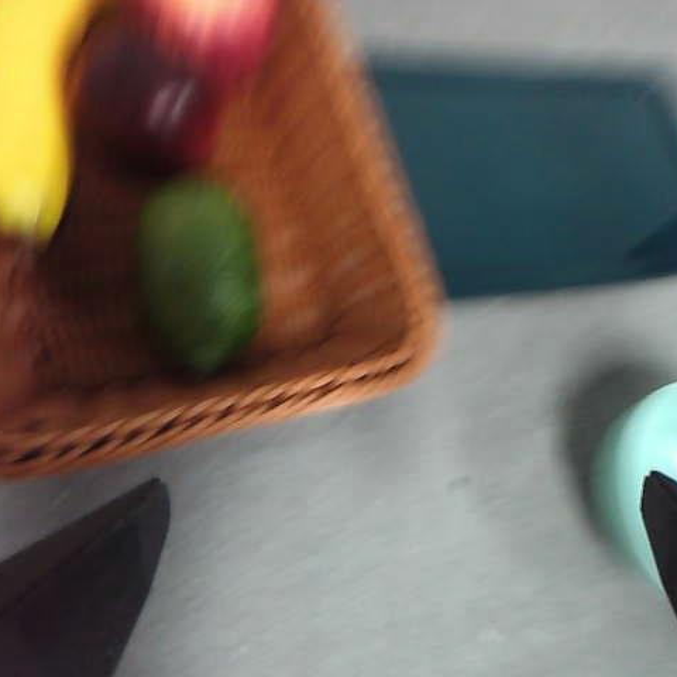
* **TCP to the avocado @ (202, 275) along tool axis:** 14.2 centimetres
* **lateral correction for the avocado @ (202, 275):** left by 8.3 centimetres
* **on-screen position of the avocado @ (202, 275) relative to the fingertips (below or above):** above
